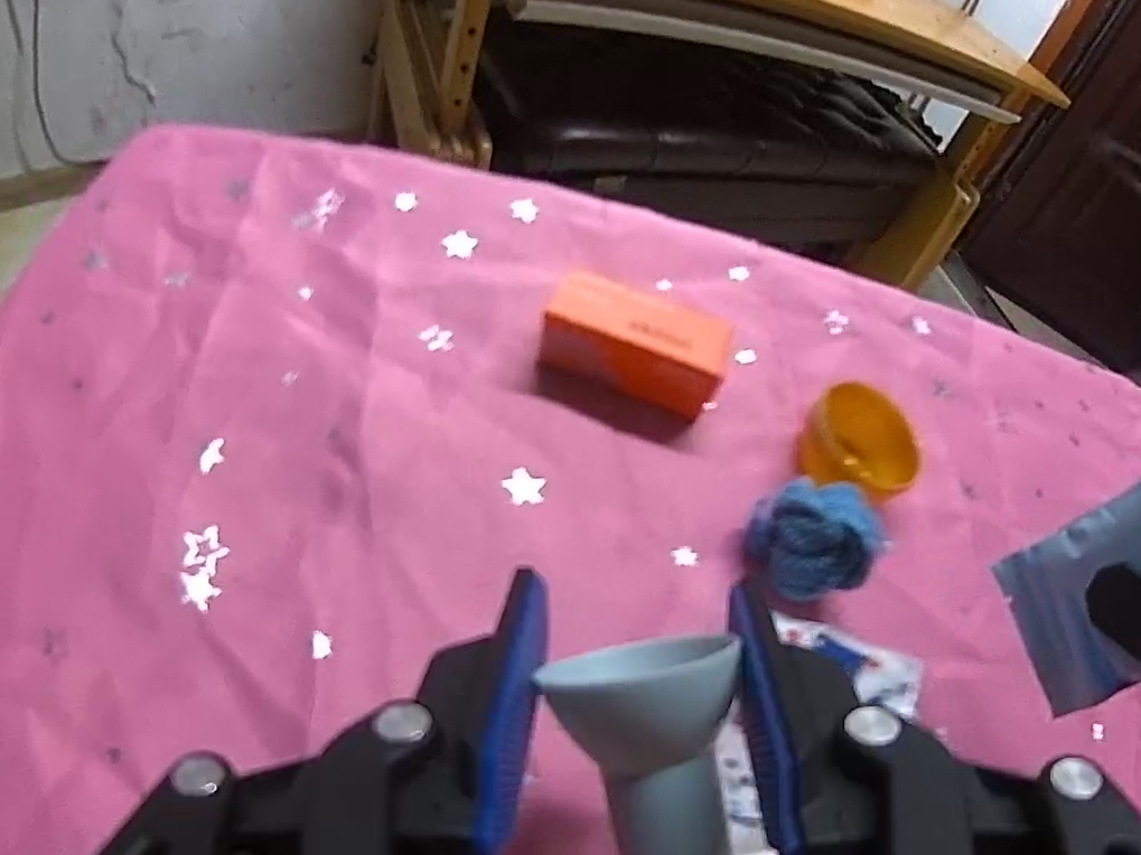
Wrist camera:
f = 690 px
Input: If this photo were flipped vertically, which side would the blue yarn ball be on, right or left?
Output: right
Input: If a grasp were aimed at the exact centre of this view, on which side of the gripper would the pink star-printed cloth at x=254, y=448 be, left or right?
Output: left
